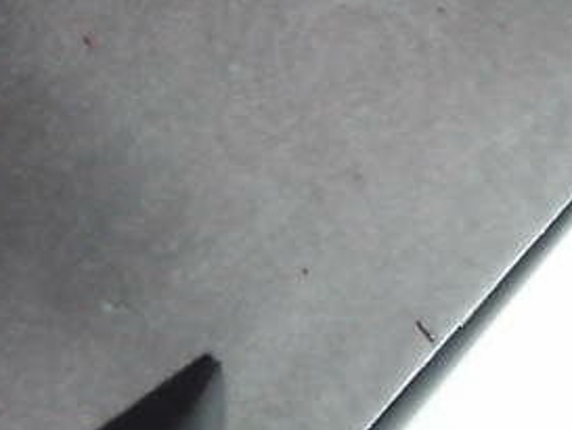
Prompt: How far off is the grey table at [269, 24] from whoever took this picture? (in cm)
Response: Its depth is about 31.9 cm.

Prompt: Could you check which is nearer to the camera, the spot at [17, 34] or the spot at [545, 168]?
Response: The spot at [17, 34] sits closer.

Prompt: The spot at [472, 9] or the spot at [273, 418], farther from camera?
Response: That would be the spot at [472, 9].

